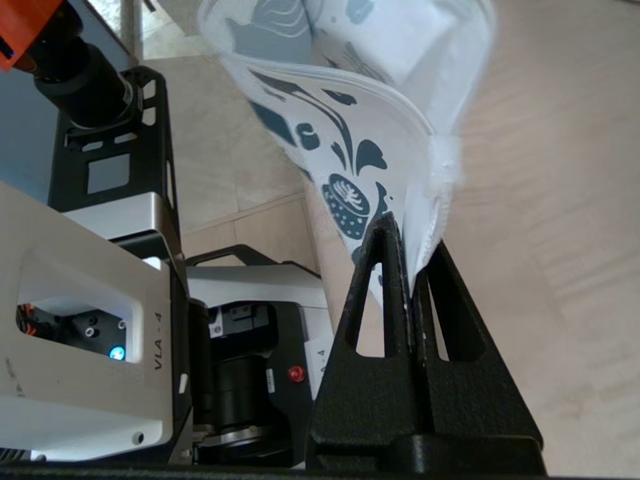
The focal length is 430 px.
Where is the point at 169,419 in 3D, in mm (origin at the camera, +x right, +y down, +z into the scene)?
(-148, 179, 443)

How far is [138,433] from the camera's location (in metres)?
0.42

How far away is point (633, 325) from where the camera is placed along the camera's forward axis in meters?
0.21

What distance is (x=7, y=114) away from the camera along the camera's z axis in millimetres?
960

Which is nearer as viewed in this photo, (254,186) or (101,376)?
(101,376)

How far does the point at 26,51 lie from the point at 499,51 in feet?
1.57

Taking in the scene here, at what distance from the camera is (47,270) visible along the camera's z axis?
1.155 ft

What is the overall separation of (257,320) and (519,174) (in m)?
0.69

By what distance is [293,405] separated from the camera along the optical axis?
0.78 metres

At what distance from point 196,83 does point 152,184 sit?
118.4cm

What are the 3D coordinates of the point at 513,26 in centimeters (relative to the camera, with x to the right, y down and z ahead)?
(14.7, -16.3, 31.1)

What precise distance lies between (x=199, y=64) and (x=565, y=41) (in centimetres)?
157.2

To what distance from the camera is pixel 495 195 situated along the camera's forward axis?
262 mm

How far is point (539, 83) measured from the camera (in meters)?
0.29

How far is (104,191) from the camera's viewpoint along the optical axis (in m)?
0.57

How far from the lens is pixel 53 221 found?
1.153ft

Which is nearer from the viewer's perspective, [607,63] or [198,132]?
[607,63]

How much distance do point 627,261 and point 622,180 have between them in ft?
0.17

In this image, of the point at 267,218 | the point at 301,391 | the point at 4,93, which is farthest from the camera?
the point at 267,218

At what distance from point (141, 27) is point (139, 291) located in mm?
1763

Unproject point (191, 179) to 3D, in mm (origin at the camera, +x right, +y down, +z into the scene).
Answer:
(-402, -193, 1412)

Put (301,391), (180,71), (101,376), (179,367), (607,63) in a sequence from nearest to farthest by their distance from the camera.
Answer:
(607,63) → (101,376) → (179,367) → (301,391) → (180,71)

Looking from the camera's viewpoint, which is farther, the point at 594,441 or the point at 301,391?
the point at 301,391
